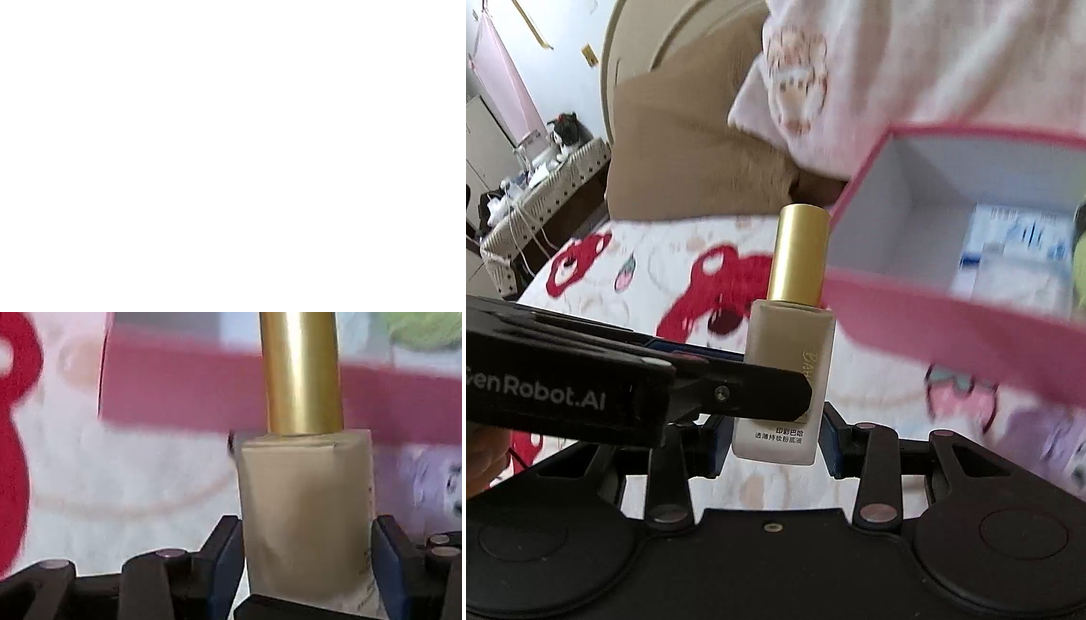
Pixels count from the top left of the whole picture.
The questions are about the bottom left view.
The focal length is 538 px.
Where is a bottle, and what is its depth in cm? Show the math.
Pixel: (306, 515)
Opposite edges: (235, 452), (371, 448)
Size in pixels = √((371 - 235)² + (452 - 448)²) = 136 px
Actual size ≈ 3.9 cm
Depth = focal length × actual size / size in pixels = 538 × 3.9 / 136 = 15.4 cm
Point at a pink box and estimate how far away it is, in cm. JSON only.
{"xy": [418, 404], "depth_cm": 30.7}
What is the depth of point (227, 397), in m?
0.279
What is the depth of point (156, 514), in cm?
29.3
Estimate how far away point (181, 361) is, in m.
0.237
